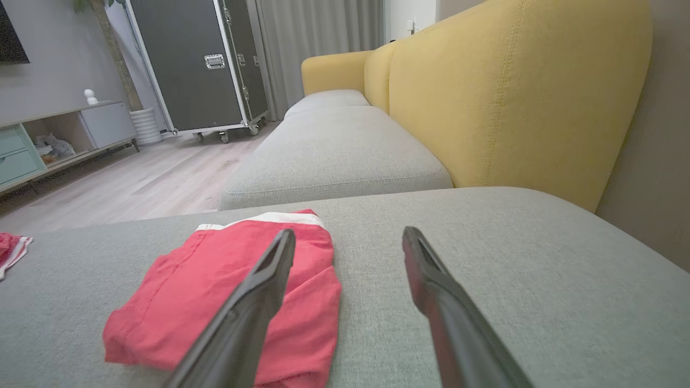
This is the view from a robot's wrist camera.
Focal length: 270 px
In this photo, of the spot at pixel (457, 327) and the spot at pixel (216, 146), the one closer to the camera is the spot at pixel (457, 327).
The spot at pixel (535, 350) lies at roughly 7.1in from the camera.
The spot at pixel (455, 110) has a depth from the camera of 24.6in.
From where the picture was taken, the spot at pixel (277, 174) is about 24.8in away.
The camera depth at the spot at pixel (305, 359) is 6.8in.
The camera sees the spot at pixel (233, 276) at a depth of 8.2in.
The direct distance between the spot at pixel (535, 350) and the spot at pixel (457, 327) works out to 6.5in.
